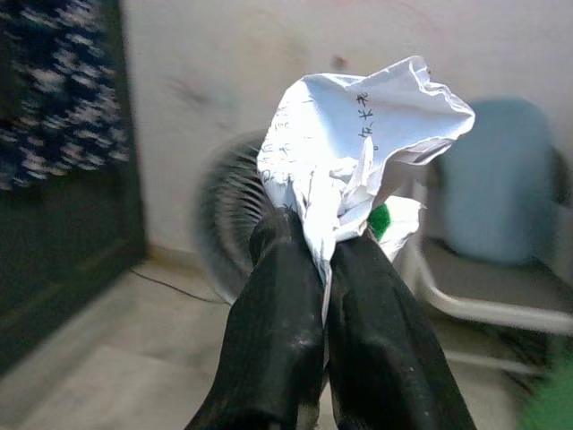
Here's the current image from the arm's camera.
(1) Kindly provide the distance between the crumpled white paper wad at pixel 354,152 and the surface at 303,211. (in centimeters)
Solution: Approximately 3.3 centimeters.
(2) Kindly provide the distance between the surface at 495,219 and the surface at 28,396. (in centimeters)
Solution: Approximately 129.9 centimeters.
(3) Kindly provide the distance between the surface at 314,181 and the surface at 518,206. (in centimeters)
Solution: Approximately 104.0 centimeters.
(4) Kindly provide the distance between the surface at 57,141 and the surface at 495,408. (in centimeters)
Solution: Approximately 138.9 centimeters.
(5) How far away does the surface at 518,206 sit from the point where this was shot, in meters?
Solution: Roughly 0.938 meters.
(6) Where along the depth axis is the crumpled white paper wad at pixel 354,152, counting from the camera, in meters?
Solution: It's roughly 0.104 meters from the lens.
